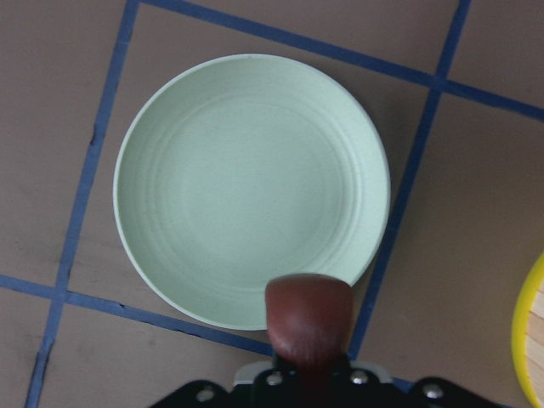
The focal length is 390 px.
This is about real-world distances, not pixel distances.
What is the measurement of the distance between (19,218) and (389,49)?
0.312m

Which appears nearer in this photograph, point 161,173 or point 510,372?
point 161,173

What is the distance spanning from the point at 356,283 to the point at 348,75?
161 mm

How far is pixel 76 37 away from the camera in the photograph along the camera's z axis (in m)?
0.292

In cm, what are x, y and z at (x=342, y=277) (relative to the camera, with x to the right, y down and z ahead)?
(5.1, 5.6, 29.8)

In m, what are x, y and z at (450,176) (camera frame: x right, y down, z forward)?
(0.136, -0.021, 0.304)

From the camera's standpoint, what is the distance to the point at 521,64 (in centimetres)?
29.7

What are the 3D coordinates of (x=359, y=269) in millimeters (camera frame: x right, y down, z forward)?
(63, 49, 295)

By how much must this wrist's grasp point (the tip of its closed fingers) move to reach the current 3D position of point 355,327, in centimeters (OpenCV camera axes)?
(5.2, 4.1, 15.5)

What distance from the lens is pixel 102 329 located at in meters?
0.314

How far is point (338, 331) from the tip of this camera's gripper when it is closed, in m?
0.030

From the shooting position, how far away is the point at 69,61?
0.294m

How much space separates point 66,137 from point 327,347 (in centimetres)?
26.2

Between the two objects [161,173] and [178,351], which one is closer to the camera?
[161,173]

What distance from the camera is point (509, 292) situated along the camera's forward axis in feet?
1.030

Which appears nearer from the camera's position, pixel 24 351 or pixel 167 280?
pixel 167 280

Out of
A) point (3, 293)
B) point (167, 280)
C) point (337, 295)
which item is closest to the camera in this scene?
point (337, 295)

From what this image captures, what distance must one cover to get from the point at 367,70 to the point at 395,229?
0.124 m

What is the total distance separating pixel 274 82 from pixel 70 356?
0.270 m

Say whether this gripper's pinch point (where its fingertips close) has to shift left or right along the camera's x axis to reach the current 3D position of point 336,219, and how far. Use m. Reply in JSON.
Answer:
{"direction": "right", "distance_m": 0.035}

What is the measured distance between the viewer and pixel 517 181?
30.5cm

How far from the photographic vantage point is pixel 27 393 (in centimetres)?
31.8

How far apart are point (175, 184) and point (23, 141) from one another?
0.122 metres

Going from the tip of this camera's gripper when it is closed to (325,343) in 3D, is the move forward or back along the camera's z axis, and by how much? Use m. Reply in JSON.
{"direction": "back", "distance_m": 0.025}

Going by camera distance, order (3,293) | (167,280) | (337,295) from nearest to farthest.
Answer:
(337,295) < (167,280) < (3,293)

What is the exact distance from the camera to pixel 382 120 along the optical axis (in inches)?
11.79

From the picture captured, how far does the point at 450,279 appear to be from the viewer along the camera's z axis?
312 millimetres
